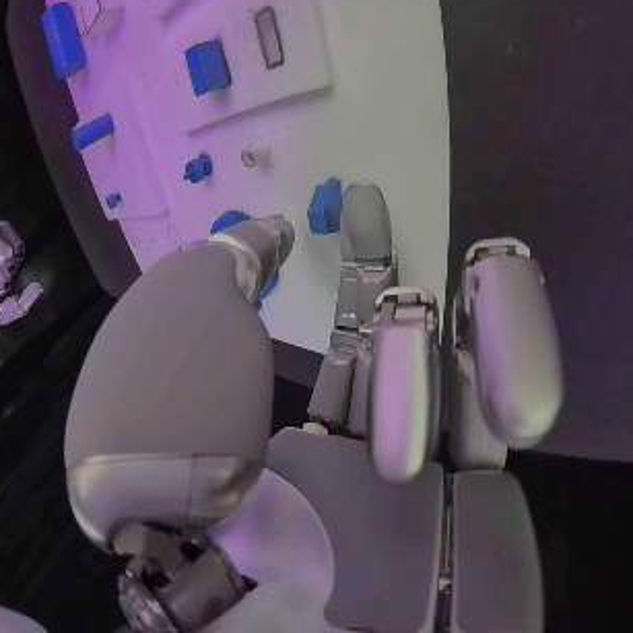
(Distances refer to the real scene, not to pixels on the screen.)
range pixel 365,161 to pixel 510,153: 7.2 cm
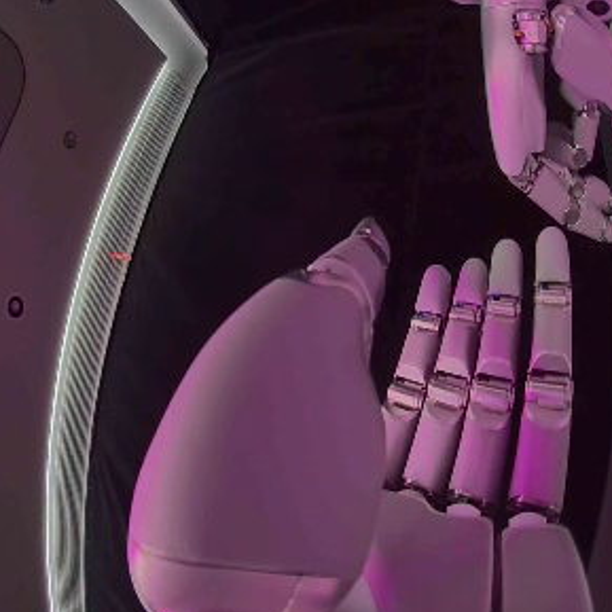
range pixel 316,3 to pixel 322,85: 54.4 cm
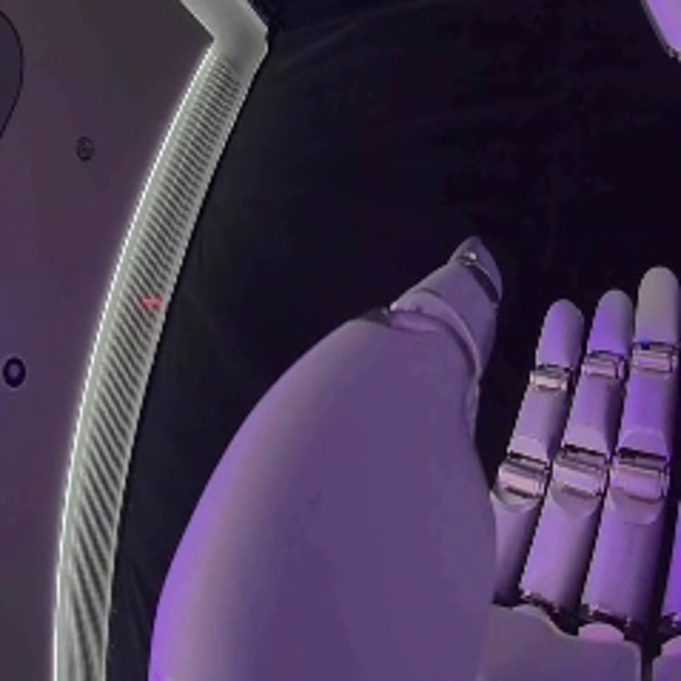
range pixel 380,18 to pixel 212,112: 73.0 cm
